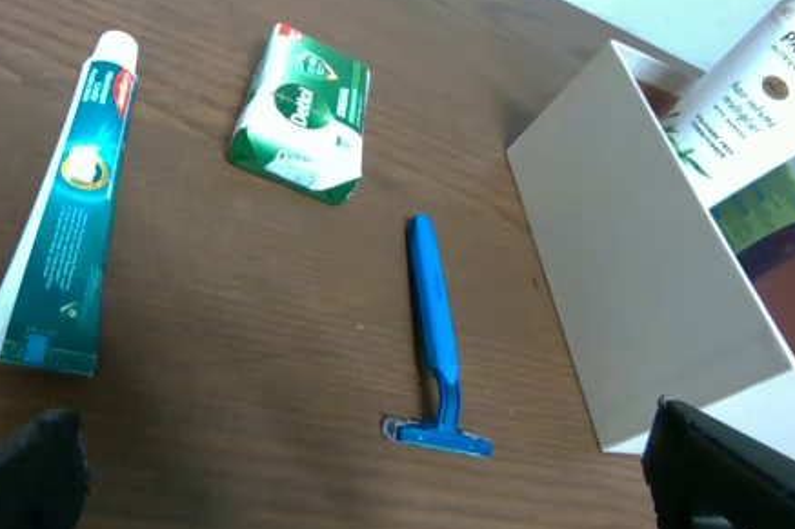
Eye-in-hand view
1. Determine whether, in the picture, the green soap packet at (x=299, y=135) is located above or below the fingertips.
Above.
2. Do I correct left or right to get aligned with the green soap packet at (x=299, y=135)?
Left.
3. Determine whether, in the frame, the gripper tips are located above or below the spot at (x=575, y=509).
Above.
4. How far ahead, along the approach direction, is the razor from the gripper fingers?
9.1 cm.
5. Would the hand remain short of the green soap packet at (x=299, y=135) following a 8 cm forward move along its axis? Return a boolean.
True
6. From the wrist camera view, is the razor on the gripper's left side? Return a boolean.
False
